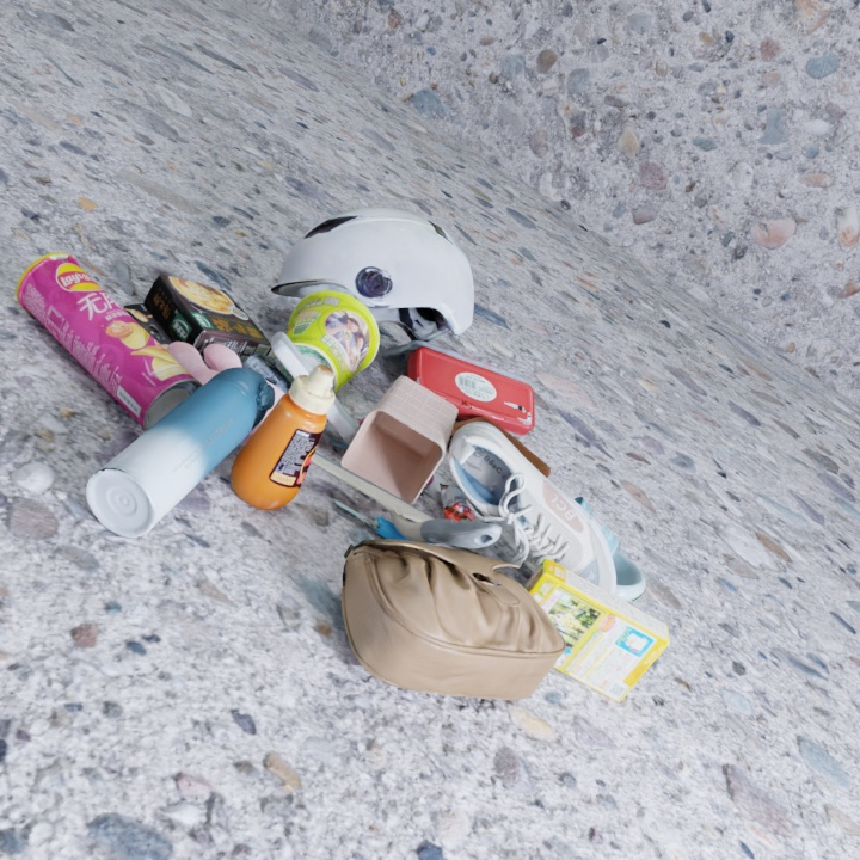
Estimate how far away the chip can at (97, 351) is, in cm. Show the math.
Opposite edges: (30, 263), (173, 408)
True size across the view ≈ 19.7 cm
Size in pixels = √((173 - 30)² + (408 - 263)²) = 204 px
Focal length ≈ 1100 px
Distance from the camera = focal length · true size / size in pixels = 1100 · 19.7 / 204 = 106.2 cm
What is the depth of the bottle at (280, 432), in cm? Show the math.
Opposite edges: (322, 365), (257, 508)
True size across the view ≈ 14.6 cm
Size in pixels = √((322 - 257)² + (508 - 365)²) = 157 px
Distance from the camera = focal length · true size / size in pixels = 1100 · 14.6 / 157 = 102.3 cm
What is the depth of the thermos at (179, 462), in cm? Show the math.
Opposite edges: (100, 523), (262, 378)
True size across the view ≈ 18.9 cm
Size in pixels = √((262 - 100)² + (523 - 378)²) = 217 px
Distance from the camera = focal length · true size / size in pixels = 1100 · 18.9 / 217 = 95.8 cm
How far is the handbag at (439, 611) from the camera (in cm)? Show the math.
Opposite edges: (341, 612), (564, 642)
True size across the view ≈ 19.5 cm
Size in pixels = √((564 - 341)² + (642 - 612)²) = 225 px
Distance from the camera = focal length · true size / size in pixels = 1100 · 19.5 / 225 = 95.3 cm
